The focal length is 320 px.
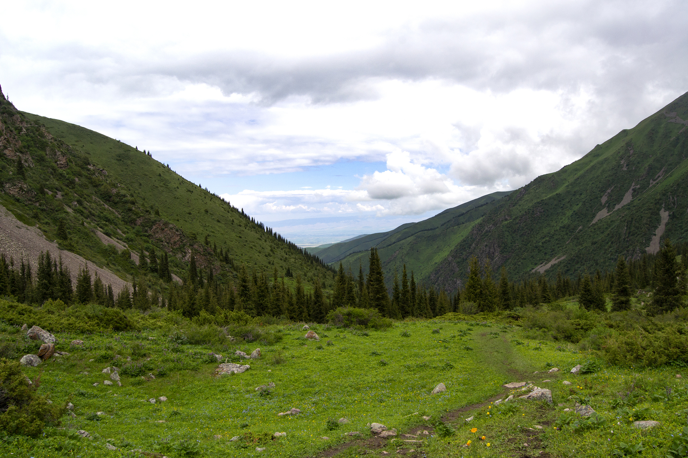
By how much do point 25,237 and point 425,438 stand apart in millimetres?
100454

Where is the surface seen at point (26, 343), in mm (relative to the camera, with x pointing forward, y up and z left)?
(16062, -5784, 16068)

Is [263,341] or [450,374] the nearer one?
[450,374]

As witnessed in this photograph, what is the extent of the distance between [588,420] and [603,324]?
82.4 ft

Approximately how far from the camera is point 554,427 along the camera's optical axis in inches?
380

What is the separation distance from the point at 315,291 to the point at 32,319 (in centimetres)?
4938

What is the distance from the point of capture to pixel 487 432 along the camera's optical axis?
33.9ft

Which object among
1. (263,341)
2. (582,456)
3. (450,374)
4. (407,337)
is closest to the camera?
(582,456)

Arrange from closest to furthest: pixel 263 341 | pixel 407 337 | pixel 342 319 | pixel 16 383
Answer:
pixel 16 383, pixel 263 341, pixel 407 337, pixel 342 319

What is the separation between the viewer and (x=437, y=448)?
9781 millimetres

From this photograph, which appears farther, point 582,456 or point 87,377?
point 87,377

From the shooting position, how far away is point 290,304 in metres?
61.3

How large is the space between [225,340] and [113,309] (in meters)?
9.21

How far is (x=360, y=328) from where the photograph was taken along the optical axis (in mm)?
33750

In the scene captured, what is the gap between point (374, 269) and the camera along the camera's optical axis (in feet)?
198

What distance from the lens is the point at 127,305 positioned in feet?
216

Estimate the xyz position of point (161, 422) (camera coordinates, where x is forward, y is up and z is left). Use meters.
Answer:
(12.66, -7.76, 7.29)

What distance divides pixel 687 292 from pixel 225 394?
3220 inches

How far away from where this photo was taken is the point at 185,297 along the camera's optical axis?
63.5 meters

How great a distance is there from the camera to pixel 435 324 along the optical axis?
37.3 m

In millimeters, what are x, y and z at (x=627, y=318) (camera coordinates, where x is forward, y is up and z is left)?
(30406, -8599, -27158)

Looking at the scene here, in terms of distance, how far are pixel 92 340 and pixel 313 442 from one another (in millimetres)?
16417

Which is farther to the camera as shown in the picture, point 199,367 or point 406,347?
point 406,347
